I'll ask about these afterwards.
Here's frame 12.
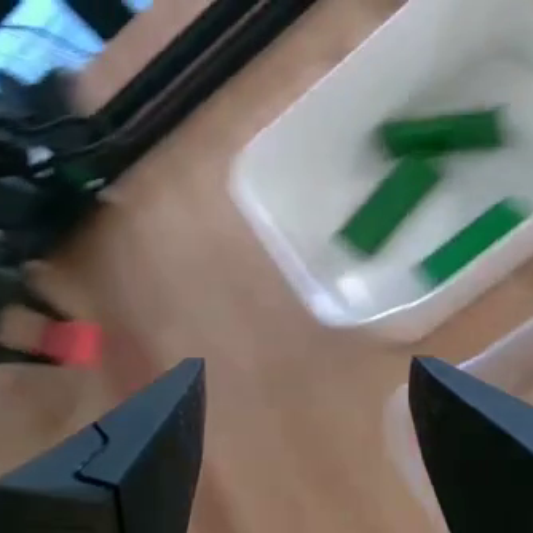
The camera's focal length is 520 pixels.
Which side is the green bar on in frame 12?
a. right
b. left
a
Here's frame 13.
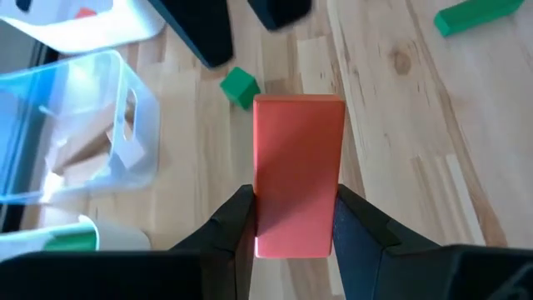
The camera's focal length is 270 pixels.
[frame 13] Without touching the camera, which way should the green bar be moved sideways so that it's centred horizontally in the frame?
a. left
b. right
a
